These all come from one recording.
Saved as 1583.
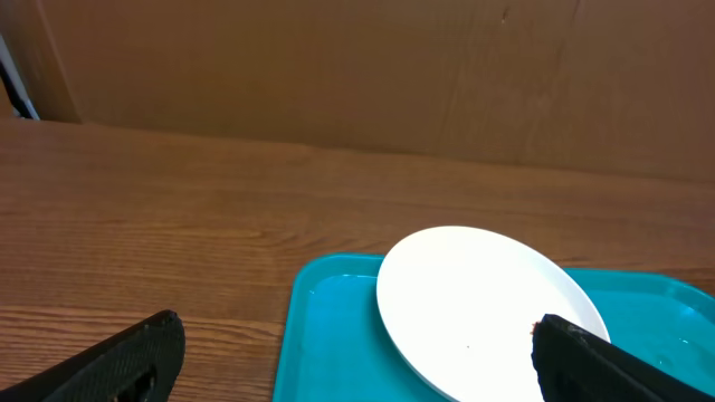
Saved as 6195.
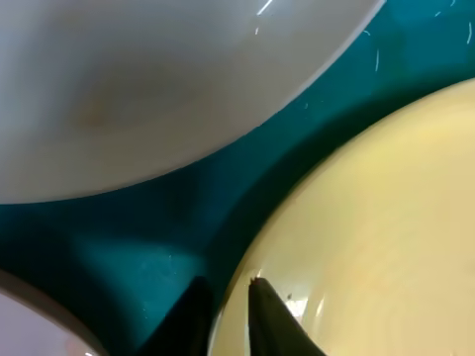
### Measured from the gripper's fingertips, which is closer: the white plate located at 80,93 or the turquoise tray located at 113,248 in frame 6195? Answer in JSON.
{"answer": "turquoise tray"}

